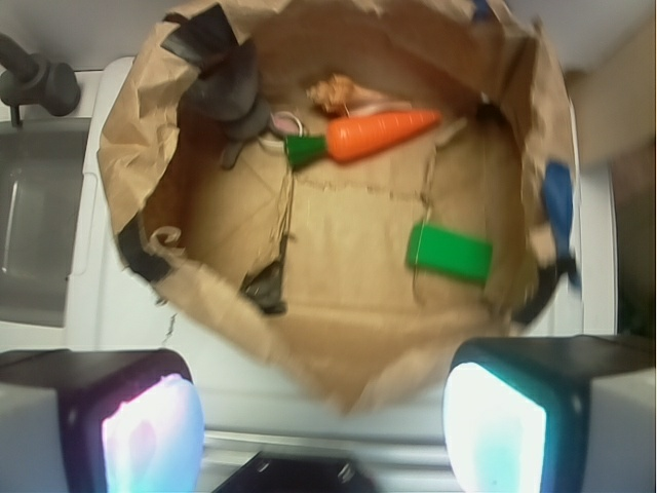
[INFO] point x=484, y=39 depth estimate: 7.1 inches
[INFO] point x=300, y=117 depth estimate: 10.3 inches
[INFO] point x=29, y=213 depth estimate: 13.0 inches
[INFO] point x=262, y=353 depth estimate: 5.3 inches
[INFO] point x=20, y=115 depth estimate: 11.4 inches
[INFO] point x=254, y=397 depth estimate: 9.8 inches
